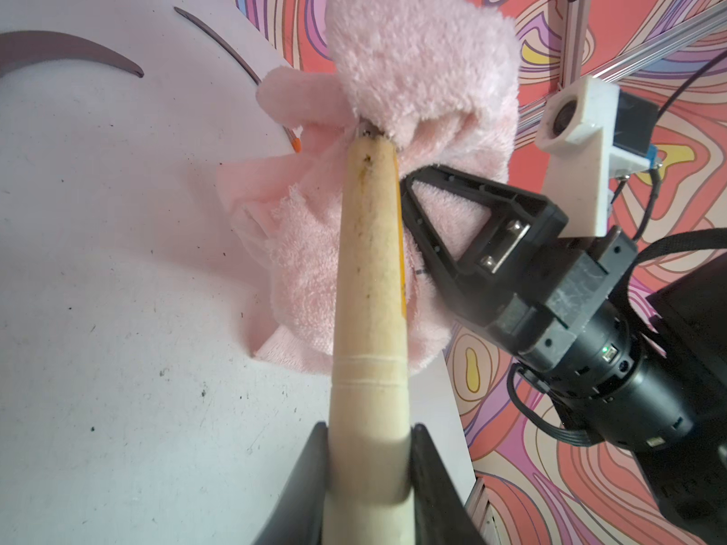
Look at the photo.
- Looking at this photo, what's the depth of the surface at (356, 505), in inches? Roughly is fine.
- Roughly 3 inches
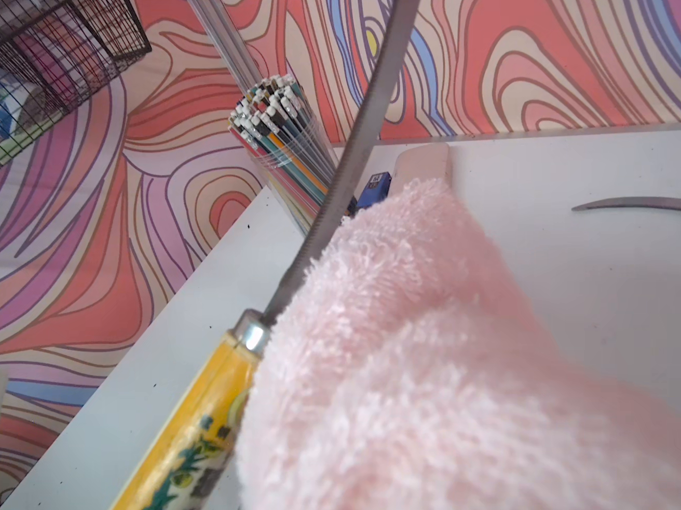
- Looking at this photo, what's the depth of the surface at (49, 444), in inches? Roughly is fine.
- Roughly 20 inches
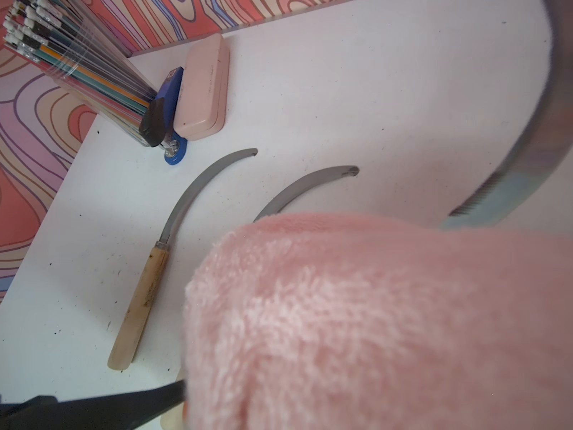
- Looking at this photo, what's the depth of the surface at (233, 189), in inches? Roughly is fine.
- Roughly 12 inches
